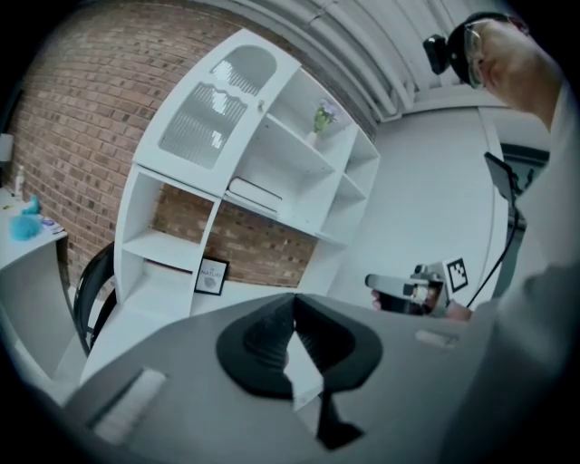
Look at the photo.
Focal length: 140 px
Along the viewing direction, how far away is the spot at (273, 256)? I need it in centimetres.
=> Approximately 93.5 centimetres.
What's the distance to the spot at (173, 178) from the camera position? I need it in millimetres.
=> 315 millimetres or so.
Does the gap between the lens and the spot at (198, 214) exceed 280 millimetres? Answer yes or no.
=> yes
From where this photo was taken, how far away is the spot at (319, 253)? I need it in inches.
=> Its depth is about 38.3 inches.
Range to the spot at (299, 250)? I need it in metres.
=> About 1.043 metres from the camera.
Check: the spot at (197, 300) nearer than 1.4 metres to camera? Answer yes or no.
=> yes
